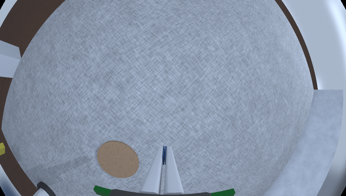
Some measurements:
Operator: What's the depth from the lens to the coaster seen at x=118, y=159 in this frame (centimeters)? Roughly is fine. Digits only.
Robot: 21
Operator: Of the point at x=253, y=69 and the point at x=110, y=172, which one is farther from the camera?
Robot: point at x=253, y=69
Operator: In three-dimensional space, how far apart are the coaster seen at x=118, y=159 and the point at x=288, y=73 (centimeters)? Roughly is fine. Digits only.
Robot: 63
